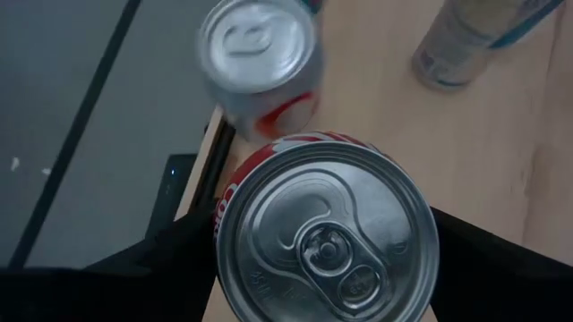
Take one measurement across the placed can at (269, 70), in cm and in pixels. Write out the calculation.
Actual size ~ 5.6 cm
Endpoints: (203, 70), (322, 70)
Size in the image = 322 - 203 = 119 px
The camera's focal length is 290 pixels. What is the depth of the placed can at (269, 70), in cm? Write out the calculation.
Depth = focal length * actual size / size in the image = 290 * 5.6 / 119 = 13.6 cm
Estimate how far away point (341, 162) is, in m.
0.068
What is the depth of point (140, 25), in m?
1.413
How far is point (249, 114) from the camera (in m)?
0.140
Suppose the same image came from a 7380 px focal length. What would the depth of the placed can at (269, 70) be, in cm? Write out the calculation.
Depth = focal length * actual size / size in the image = 7380 * 5.6 / 119 = 347.3 cm
